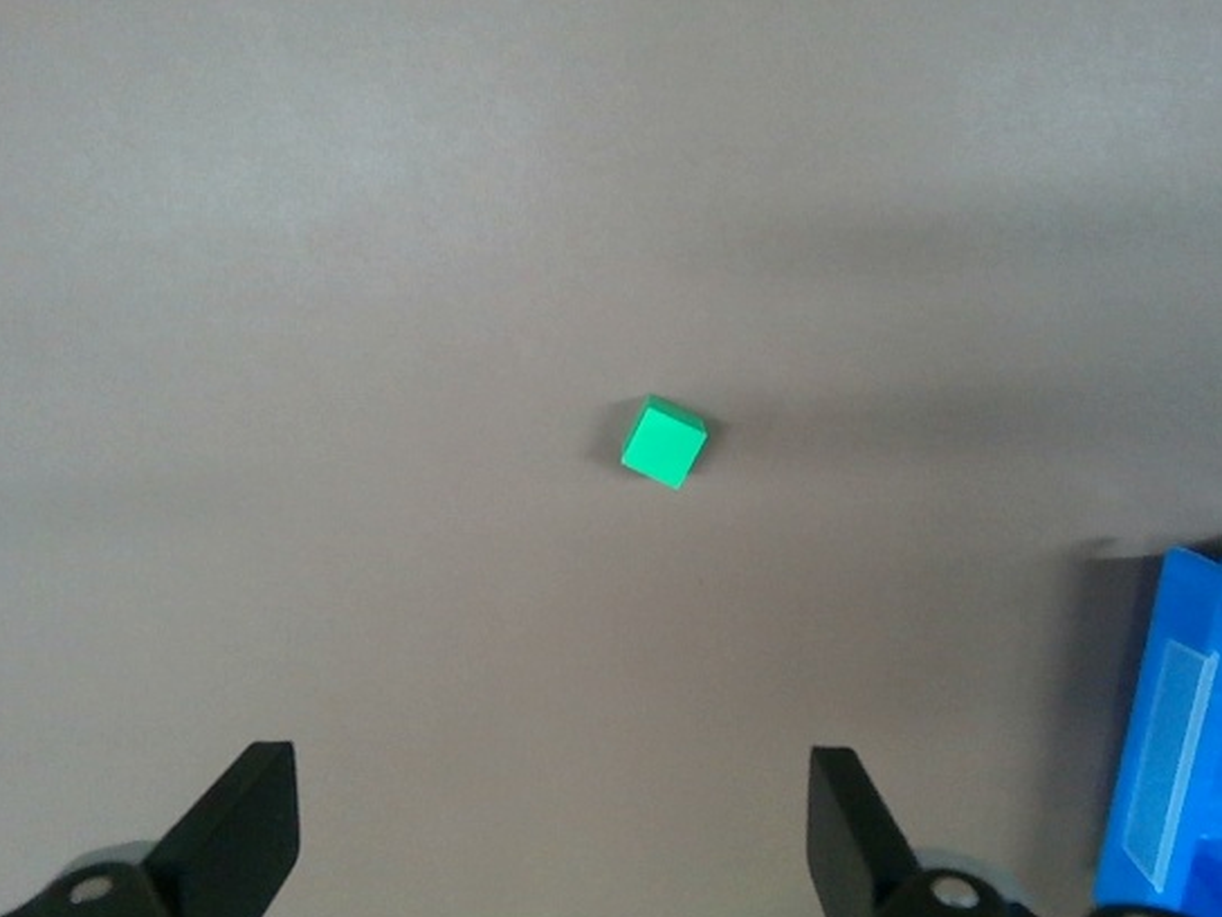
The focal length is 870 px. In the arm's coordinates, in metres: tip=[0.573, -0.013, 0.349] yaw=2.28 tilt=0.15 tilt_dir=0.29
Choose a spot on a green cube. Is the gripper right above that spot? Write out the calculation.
Green cube: pixel (661, 443)
Where the gripper would land: (625, 454)
Offset right in the picture ≈ 0.019 m
Offset up in the picture ≈ 0.006 m
Picture right, in the arm's axes = (cos(yaw), sin(yaw)) = (cos(2.28), sin(2.28)) = (-0.651, 0.759)
Picture up, in the arm's axes = (-sin(yaw), cos(yaw)) = (-0.759, -0.651)
Move = offset right · picture right + offset up · picture up = 0.019 · (-0.651, 0.759) + 0.006 · (-0.759, -0.651) = (-0.017, 0.011) m
New position = tip + move = (0.573, -0.013) + (-0.017, 0.011) = (0.556, -0.002) m
Distance to move = √((-0.017)² + 0.011²) = 0.02025 m
Lined up (within 0.02 m)? 0.02025 ≥ 0.02, so no
